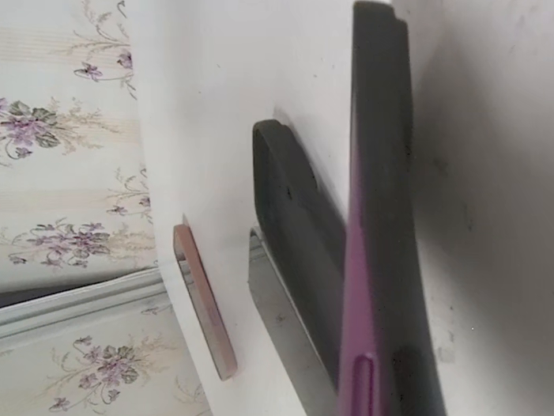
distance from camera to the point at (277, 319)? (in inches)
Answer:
Approximately 13.2 inches
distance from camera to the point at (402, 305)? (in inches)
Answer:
Approximately 3.6 inches
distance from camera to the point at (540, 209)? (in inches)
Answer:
Approximately 4.6 inches
